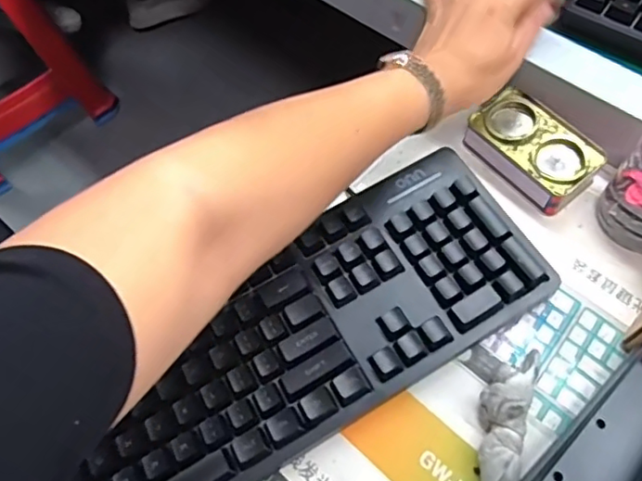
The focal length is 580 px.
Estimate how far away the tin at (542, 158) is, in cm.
46.5
